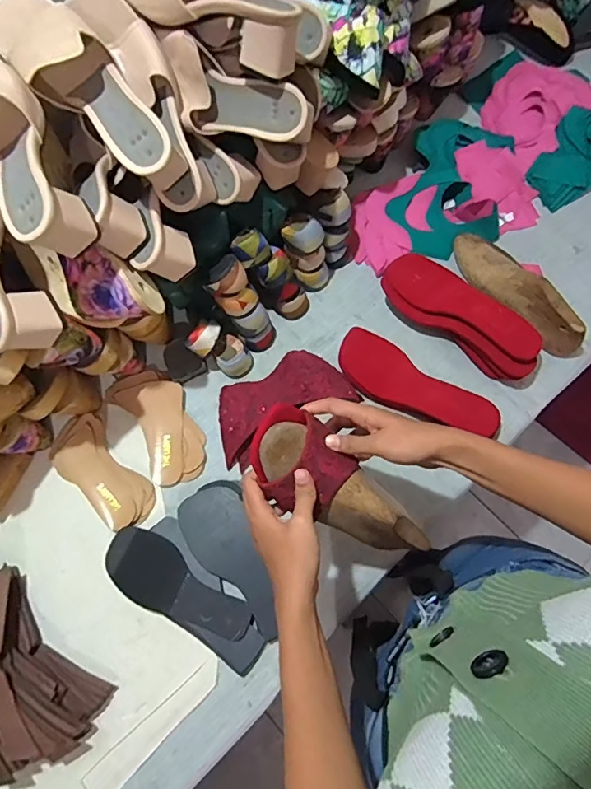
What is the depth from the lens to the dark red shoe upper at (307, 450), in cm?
45.4
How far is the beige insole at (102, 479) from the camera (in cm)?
67.9
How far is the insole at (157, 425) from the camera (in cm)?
70.7
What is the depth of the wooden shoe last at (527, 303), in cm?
70.7
